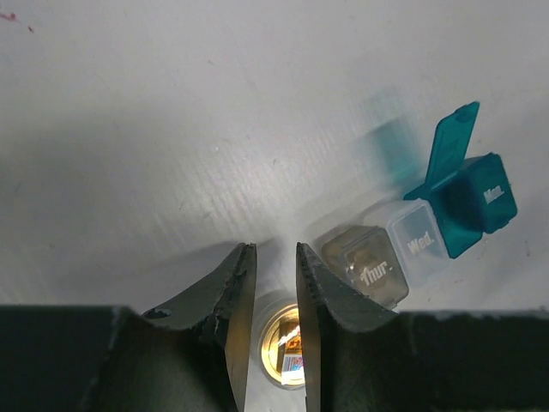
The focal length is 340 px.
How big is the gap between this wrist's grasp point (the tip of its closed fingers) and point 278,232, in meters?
0.01

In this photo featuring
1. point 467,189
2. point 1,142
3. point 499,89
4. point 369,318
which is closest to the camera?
point 369,318

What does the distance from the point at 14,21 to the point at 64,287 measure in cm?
10.2

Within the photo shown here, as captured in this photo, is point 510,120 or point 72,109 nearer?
point 72,109

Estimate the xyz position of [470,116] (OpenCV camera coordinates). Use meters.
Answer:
(0.087, -0.042, 0.149)

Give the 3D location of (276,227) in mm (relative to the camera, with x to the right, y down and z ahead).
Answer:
(1, 8, 162)

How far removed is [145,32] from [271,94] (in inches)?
2.36

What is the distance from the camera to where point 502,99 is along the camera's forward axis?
215mm

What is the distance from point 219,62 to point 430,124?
0.409 ft

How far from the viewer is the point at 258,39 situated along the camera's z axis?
0.16 metres

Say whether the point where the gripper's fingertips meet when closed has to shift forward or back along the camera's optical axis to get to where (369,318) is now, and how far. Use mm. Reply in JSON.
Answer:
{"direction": "back", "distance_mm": 80}

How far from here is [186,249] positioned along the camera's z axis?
0.15 meters

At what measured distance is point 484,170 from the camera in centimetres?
17.8

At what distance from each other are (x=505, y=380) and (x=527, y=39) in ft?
0.90

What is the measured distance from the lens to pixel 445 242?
0.17 m

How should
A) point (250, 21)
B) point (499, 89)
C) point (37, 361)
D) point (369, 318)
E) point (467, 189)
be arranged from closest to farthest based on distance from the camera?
point (37, 361)
point (369, 318)
point (250, 21)
point (467, 189)
point (499, 89)

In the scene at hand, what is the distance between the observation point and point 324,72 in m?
0.17

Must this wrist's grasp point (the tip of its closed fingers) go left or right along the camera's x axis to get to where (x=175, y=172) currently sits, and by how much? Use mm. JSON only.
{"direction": "left", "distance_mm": 43}

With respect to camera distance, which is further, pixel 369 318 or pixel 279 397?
pixel 279 397

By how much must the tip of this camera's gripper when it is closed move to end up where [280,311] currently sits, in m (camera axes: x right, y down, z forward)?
(0.002, 0.030, 0.009)

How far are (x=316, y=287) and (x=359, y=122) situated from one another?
0.374ft

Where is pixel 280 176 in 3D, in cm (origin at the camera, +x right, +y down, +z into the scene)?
(0.2, -1.6, 16.3)

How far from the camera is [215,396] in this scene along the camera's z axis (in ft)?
0.24

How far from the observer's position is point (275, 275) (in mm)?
163

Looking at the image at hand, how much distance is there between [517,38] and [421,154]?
114 millimetres

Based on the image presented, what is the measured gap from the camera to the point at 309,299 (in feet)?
0.29

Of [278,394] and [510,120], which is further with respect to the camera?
[510,120]
